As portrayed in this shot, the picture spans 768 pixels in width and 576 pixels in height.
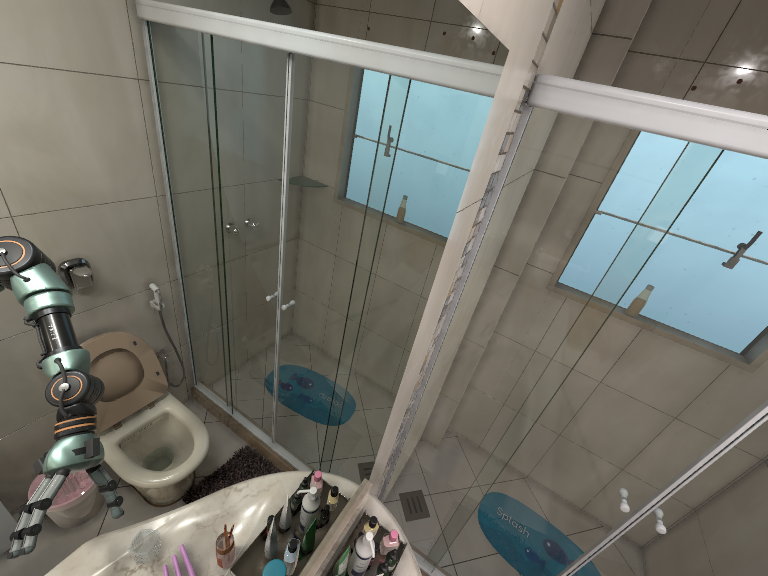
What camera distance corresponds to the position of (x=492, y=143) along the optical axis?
60.5cm

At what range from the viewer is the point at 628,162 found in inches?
55.40

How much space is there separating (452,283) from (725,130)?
560 mm

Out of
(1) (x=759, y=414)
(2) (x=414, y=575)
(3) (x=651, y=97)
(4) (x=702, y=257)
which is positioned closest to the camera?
(3) (x=651, y=97)

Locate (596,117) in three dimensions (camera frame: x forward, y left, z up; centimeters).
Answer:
(64.3, -41.2, 33.1)

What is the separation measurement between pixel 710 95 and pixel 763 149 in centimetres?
92.9

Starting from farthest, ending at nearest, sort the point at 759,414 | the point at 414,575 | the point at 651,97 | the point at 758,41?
the point at 758,41
the point at 414,575
the point at 759,414
the point at 651,97

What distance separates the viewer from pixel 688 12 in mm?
1127

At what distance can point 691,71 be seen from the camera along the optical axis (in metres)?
1.172

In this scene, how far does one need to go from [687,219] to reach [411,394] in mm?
1370

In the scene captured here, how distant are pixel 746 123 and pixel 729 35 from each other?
96.4cm

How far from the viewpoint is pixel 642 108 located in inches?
23.81

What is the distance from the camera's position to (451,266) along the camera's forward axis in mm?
753

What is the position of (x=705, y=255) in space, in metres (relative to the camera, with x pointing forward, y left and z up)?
(1.392, -1.351, 0.137)

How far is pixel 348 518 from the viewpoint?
911mm

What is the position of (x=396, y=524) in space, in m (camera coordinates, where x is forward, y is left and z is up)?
(1.015, -0.038, -0.725)

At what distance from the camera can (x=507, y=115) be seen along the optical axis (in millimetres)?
613

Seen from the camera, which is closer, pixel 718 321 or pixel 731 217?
pixel 731 217

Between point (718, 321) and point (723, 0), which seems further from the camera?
point (718, 321)

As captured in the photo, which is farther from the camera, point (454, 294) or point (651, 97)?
point (454, 294)

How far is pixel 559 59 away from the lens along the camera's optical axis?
821 millimetres

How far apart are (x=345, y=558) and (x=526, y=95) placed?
113.9cm

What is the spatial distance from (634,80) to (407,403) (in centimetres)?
146.1
